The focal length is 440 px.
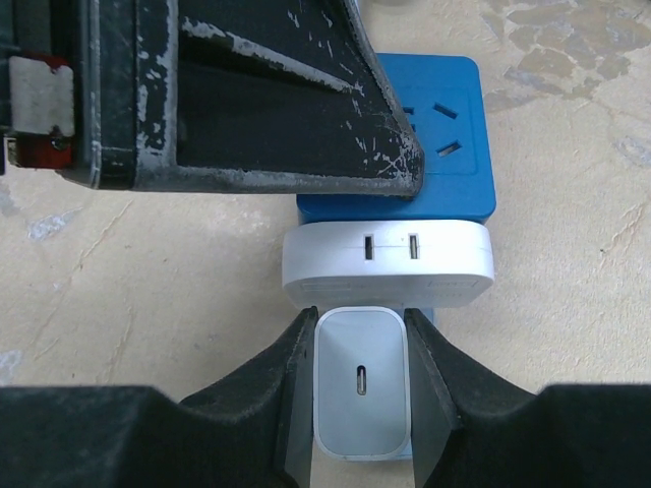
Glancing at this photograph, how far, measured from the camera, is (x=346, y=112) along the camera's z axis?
0.10m

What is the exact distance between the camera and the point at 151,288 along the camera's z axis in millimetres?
221

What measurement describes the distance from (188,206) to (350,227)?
137 millimetres

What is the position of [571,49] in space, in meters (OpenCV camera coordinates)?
(0.139, -0.111, 0.238)

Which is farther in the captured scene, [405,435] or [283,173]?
[405,435]

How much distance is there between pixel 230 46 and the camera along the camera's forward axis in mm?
72

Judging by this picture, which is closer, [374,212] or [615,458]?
[615,458]

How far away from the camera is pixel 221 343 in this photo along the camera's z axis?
208mm

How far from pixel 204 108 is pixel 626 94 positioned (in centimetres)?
24.1

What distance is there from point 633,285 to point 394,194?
0.485 ft

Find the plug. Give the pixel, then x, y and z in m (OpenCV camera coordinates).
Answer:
[360,380], at (0.010, 0.038, 0.123)

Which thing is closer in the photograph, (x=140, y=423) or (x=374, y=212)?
(x=140, y=423)

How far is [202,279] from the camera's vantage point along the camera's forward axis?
21.9 centimetres

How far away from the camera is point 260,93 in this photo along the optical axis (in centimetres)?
8.6

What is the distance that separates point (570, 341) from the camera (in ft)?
0.61

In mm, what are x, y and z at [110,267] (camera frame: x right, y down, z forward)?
(-105, 12, 228)

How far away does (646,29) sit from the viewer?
23.6cm

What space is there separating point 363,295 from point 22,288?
0.19m
